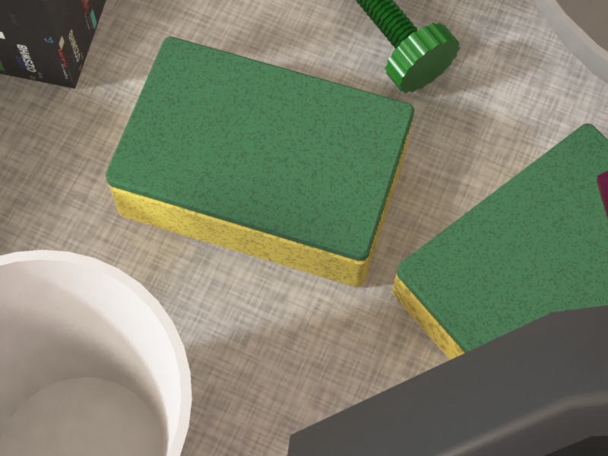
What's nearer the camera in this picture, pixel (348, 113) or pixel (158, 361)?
Pixel (158, 361)
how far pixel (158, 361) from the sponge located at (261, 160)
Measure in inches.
Around 3.4 inches
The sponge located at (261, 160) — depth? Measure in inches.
Around 15.4 inches
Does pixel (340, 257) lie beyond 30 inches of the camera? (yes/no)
No
